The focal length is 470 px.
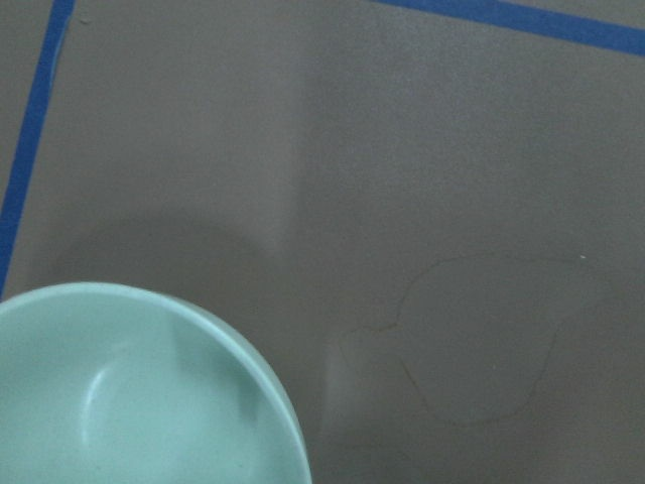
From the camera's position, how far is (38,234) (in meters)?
0.20

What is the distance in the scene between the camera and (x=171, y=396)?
185 mm

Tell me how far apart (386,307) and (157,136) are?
4.71 inches

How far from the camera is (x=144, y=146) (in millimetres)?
198

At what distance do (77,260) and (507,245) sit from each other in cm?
18.0

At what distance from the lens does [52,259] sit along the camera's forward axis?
7.92 inches

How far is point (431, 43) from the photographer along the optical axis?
187 millimetres

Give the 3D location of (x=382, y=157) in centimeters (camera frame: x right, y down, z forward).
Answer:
(2.4, -3.4, 18.9)

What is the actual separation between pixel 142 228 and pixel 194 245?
2.4 cm

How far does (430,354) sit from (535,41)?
131 mm

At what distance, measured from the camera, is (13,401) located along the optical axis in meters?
0.17

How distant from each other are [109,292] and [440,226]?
0.403ft

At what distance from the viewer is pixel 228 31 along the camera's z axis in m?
0.20

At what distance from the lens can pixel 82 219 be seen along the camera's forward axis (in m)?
0.20

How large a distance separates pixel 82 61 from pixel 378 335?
0.17 metres

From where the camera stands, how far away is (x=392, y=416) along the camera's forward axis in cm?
18.7

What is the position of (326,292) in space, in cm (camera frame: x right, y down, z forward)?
(0.1, 2.2, 19.0)

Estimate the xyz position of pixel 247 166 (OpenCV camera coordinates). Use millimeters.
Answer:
(-31, -31, 194)
